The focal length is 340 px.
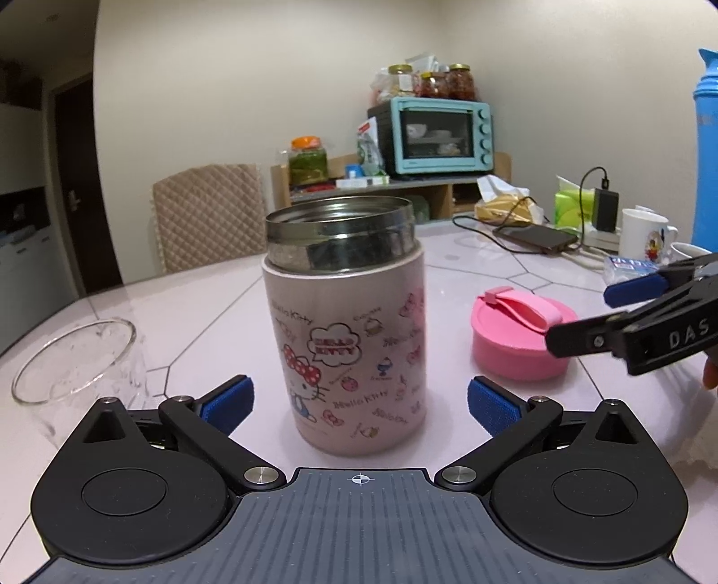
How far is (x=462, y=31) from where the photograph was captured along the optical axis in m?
1.109

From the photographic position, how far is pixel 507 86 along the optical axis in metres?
1.026

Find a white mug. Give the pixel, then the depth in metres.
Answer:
(645,235), 0.341 metres

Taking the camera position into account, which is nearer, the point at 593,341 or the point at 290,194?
the point at 593,341

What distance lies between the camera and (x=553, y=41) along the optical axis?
0.748m

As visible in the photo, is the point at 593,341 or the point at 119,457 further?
the point at 593,341

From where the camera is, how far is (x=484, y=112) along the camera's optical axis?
1.139 meters

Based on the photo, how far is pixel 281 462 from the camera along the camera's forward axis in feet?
0.586

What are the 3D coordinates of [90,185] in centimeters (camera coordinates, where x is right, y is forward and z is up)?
(-227.8, 204.4, 94.0)

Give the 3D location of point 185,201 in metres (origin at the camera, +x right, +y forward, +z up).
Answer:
(-0.631, 1.069, 0.348)

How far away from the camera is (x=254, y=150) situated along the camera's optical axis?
1.214 m

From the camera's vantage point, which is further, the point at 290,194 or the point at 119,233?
the point at 119,233

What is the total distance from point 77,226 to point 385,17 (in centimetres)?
286.1

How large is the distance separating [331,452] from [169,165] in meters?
1.349

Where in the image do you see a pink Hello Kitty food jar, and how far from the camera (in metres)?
(348, 341), 0.151 metres

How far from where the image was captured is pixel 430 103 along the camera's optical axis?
3.556ft

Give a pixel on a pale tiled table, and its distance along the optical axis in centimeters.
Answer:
(453, 279), 41.4 centimeters

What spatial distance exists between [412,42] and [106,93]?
1.372 m

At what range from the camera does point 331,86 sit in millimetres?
1205

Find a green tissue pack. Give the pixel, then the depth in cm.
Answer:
(571, 208), 53.5 cm

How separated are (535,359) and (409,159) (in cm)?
109.8

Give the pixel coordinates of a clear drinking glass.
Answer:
[74, 359]
